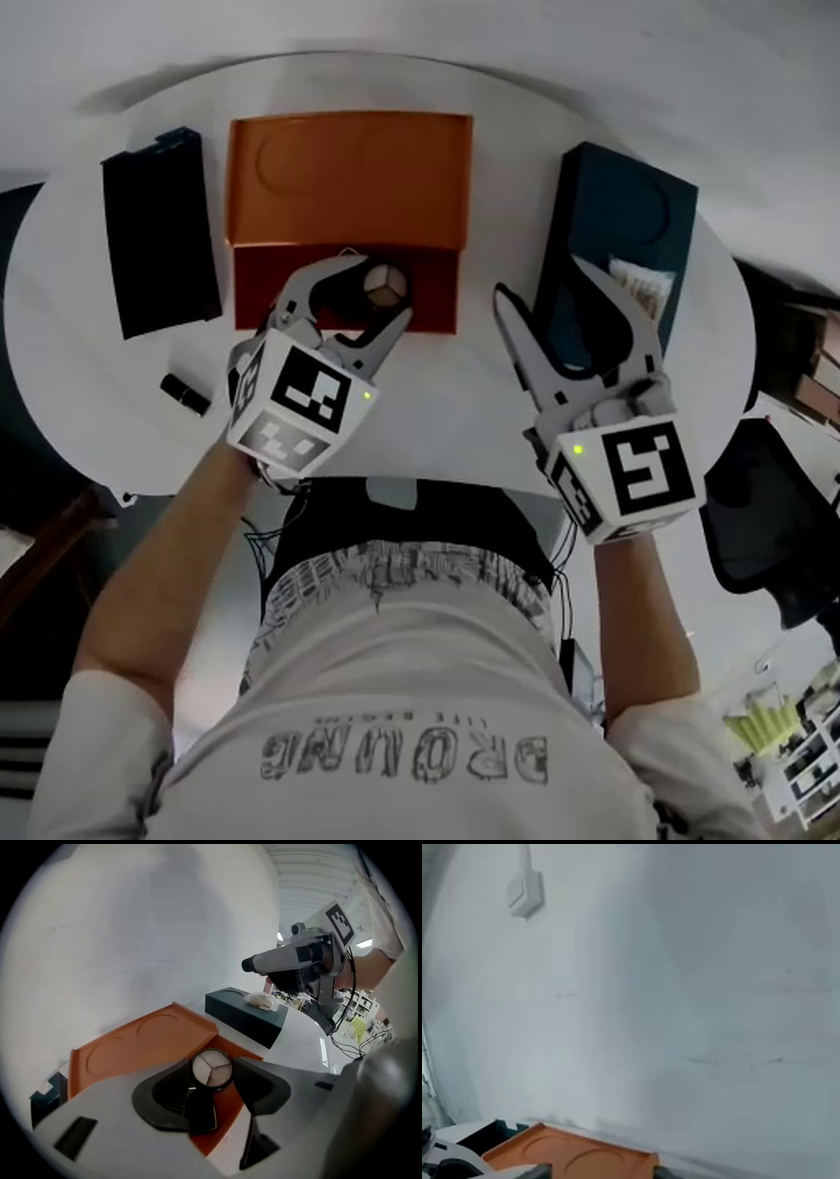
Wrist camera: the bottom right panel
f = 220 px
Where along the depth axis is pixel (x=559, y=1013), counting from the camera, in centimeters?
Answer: approx. 47.2 cm
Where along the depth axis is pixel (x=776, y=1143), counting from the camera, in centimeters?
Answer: approx. 24.3 cm
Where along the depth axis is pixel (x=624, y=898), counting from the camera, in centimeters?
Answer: approx. 35.6 cm
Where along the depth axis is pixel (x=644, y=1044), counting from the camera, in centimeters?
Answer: approx. 35.7 cm
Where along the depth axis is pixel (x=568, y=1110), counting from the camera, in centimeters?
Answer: approx. 49.3 cm
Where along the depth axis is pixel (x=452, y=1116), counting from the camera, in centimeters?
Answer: approx. 191.9 cm
